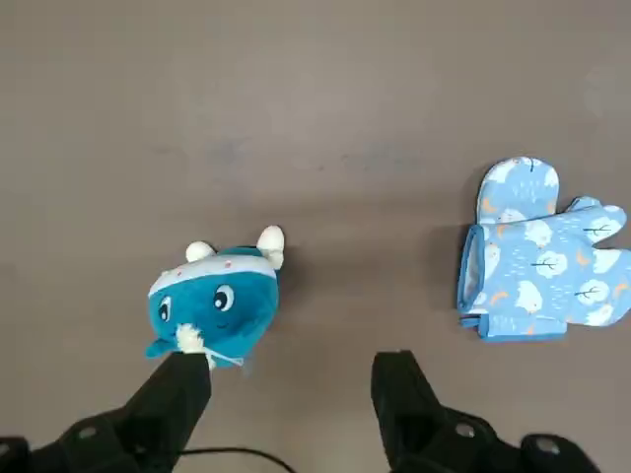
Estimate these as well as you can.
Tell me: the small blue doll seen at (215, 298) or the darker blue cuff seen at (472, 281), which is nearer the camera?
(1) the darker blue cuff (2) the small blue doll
2
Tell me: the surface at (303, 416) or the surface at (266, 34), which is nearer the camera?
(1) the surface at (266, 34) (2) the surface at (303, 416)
1
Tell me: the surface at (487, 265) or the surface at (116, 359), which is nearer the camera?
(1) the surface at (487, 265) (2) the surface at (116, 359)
1
